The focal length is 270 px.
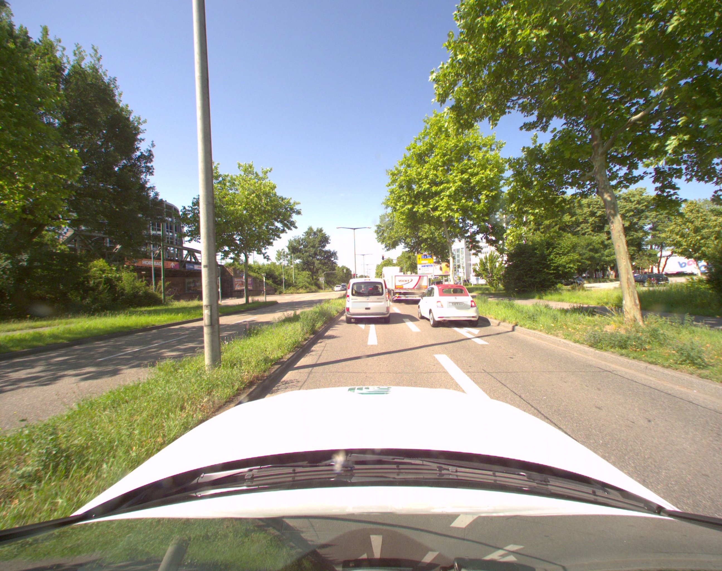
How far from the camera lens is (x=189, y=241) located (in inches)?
899

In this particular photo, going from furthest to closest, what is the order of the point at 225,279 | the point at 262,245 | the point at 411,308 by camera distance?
the point at 225,279 > the point at 262,245 > the point at 411,308

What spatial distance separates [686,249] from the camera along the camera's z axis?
59.2 feet

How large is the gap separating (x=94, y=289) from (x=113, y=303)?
6.75 feet

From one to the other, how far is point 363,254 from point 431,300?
224 feet

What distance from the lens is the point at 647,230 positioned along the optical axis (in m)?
62.2

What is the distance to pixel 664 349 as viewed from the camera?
437 centimetres

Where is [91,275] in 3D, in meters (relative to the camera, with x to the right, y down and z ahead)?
(-23.08, -0.74, 22.71)

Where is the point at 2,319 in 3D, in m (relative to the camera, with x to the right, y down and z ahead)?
(-21.22, 2.03, 15.74)

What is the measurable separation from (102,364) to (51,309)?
19.3m

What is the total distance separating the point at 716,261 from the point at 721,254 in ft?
1.07

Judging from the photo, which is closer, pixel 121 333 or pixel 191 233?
pixel 121 333

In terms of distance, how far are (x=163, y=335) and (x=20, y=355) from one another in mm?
3320

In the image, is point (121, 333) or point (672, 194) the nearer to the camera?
point (672, 194)

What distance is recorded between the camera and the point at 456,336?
7661mm

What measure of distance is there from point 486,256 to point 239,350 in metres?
31.9

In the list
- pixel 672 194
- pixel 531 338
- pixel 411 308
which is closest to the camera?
pixel 531 338

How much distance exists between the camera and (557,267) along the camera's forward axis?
21.3 meters

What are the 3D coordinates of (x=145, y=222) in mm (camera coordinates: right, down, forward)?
(-15243, -4179, 18644)

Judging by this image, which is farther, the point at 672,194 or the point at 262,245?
the point at 262,245

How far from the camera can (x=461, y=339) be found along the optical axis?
23.9 feet

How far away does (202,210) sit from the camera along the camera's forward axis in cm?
431

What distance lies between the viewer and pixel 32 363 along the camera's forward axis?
21.3ft
